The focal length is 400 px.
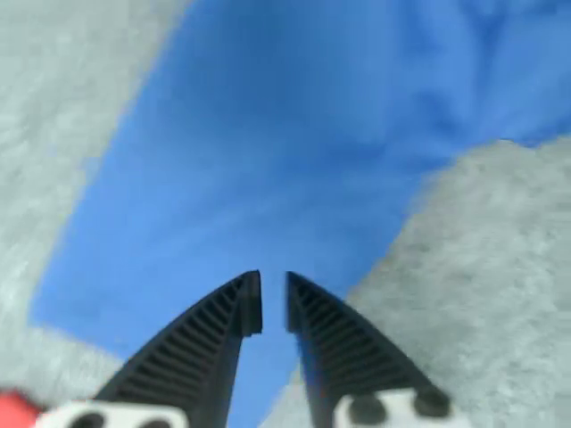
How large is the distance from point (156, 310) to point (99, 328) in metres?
0.038

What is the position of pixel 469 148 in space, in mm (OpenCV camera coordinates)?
(91, -33, 199)

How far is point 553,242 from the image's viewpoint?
0.666 feet

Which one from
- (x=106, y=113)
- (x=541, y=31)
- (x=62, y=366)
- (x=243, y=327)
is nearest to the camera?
(x=243, y=327)

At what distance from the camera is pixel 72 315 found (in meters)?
0.239

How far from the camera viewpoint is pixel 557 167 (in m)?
0.197

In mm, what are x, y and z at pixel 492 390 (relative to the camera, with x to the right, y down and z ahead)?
(113, 95, 219)

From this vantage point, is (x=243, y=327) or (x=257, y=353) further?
(x=257, y=353)

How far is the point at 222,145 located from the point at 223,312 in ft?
0.396

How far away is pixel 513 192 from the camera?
201 millimetres

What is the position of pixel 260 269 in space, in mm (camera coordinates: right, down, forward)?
(-13, 30, 222)

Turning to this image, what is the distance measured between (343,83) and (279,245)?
3.55 inches

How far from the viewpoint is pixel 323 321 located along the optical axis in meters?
0.107

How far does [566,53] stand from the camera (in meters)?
0.187

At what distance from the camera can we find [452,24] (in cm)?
19.1

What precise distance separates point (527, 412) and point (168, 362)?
8.55 inches

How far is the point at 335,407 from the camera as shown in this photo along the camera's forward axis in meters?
0.077

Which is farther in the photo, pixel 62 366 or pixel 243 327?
pixel 62 366

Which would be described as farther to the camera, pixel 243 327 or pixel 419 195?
pixel 419 195

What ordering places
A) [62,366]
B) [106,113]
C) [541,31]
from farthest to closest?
[62,366] > [106,113] > [541,31]

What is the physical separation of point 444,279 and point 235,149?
13.0 cm

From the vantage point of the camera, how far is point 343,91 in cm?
20.1

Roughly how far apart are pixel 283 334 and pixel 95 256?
116 mm
